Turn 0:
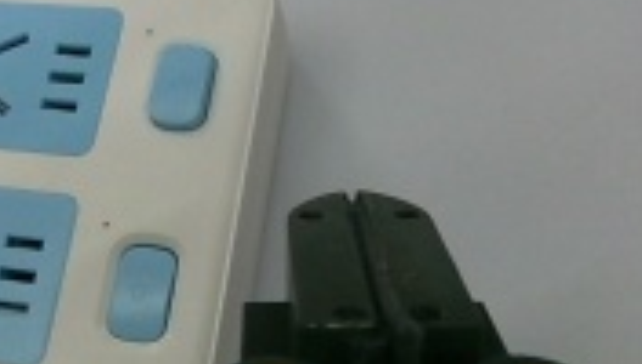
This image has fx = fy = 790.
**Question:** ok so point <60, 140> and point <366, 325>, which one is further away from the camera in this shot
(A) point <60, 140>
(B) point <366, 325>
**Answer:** A

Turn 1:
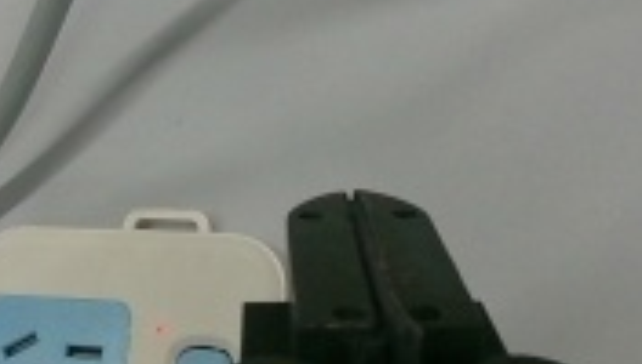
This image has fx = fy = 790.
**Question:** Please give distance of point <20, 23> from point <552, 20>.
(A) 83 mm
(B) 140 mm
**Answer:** B

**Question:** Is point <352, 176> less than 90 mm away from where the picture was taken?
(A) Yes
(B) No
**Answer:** B

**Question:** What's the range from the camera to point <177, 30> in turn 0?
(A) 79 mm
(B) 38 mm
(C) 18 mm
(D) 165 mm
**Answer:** D

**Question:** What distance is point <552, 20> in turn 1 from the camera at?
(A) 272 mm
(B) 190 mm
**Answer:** B

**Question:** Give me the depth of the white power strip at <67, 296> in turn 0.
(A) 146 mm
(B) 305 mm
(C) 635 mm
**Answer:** A

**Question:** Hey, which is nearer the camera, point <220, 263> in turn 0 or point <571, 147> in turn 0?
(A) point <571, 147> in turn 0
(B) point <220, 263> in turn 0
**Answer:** B

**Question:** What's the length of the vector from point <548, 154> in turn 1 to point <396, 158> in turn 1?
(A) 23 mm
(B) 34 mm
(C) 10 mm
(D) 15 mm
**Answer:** B

